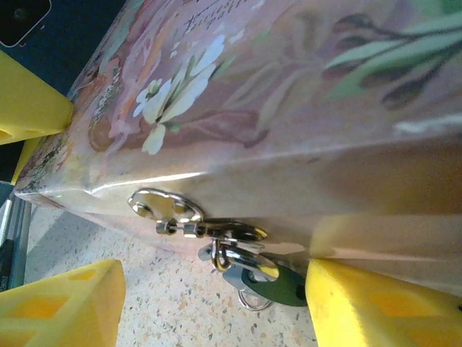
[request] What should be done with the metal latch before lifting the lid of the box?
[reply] Unfasten it first
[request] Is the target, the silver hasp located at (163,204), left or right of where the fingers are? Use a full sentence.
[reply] For alignment with the silver hasp located at (163,204), the direction of travel is left.
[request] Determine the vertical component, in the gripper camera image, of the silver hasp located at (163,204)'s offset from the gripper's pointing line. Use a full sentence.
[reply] The up/down move of the end effector in its own frame that lines it up with the silver hasp located at (163,204) is 3.3 cm up.
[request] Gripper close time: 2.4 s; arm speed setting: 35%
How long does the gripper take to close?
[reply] 2.4 seconds
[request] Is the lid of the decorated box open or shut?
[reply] Shut
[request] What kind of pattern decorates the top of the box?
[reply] Floral
